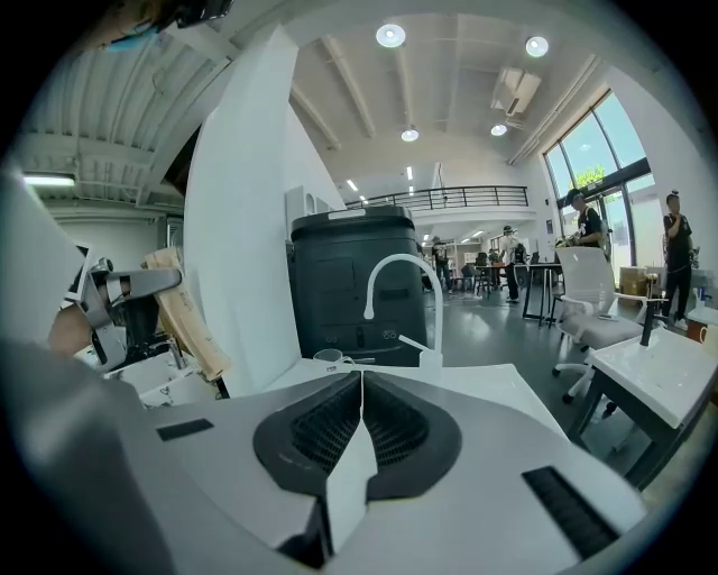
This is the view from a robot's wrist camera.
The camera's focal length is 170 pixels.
### Taking the surface at (503, 318) as the closer one, how much farther is the surface at (347, 154), in cm?
239 cm

### Camera distance of the tap located at (438, 313), in cm?
35 cm

### what is distance of the surface at (486, 331) to the camera
(in cm)
197 cm

